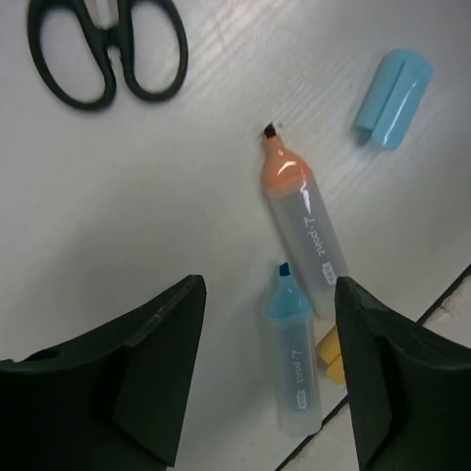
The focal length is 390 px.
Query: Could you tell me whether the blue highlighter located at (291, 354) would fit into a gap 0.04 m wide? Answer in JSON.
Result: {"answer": true}
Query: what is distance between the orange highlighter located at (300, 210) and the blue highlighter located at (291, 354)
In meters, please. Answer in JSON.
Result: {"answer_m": 0.078}
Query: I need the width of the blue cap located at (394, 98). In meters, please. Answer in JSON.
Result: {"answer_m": 0.024}
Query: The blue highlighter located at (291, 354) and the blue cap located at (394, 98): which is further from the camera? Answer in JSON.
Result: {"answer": "blue highlighter"}
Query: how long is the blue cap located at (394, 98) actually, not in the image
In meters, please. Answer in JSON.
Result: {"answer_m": 0.044}
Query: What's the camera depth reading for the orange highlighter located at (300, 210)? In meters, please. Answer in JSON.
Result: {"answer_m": 0.180}
